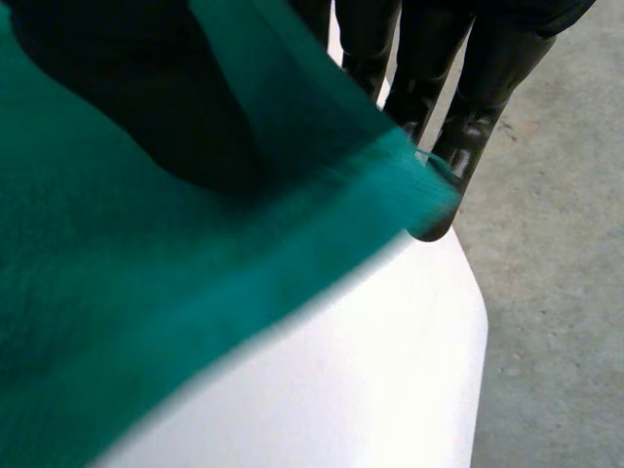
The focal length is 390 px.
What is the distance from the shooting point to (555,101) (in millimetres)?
435

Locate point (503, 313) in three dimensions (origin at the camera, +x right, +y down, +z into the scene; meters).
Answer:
(0.281, 0.119, 0.551)

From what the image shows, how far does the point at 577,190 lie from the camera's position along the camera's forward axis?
45.5 cm

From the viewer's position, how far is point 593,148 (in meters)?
0.434

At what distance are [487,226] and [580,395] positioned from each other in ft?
0.920

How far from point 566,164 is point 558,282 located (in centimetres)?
15.7

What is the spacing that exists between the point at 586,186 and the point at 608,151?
44 millimetres

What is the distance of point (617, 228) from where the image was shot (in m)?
0.451

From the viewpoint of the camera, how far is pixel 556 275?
500 millimetres

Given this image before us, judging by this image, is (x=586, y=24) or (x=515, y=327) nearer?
(x=586, y=24)

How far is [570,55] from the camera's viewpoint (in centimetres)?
41.5

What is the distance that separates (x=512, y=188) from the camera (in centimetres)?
48.8

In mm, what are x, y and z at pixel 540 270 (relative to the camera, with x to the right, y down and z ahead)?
(309, 53, 507)

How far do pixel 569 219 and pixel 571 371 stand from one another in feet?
0.743

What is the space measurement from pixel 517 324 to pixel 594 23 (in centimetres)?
38.0

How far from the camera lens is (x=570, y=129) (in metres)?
0.437

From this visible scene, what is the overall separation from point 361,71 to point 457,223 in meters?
0.445

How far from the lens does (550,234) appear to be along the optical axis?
486 millimetres

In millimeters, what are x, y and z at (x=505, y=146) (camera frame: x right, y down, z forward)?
(245, -105, 475)
